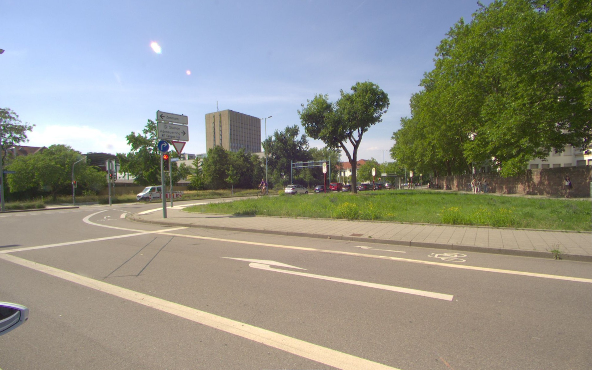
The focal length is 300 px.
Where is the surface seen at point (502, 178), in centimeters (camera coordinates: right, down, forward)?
(2239, -121, 3286)

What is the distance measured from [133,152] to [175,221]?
160 feet

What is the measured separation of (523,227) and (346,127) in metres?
21.0

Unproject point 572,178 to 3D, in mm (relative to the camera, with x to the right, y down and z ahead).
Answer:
(21976, -937, 24119)

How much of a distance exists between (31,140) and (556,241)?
279 feet

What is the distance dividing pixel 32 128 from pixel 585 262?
7961 centimetres

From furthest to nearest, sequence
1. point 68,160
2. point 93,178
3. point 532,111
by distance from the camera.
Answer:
point 93,178 → point 68,160 → point 532,111

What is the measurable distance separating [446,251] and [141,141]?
5766 cm

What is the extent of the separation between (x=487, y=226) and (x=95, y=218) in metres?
18.9

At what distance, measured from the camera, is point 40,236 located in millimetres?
10461

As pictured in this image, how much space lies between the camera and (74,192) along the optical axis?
52.1 metres

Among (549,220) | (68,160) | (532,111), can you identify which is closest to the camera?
(549,220)

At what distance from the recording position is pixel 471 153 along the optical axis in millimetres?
31075

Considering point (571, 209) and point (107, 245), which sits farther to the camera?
point (571, 209)

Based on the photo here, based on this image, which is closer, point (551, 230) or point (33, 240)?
point (551, 230)

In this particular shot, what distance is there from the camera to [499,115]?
2550cm

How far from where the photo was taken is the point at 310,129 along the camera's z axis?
28.7 meters

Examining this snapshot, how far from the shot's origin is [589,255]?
20.7 ft

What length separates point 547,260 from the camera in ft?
21.2

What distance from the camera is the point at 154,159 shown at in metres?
54.6

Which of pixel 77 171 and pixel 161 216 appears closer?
pixel 161 216

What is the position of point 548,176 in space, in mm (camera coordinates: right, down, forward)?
(22075, -1187, 26439)

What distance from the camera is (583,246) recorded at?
7.11 m
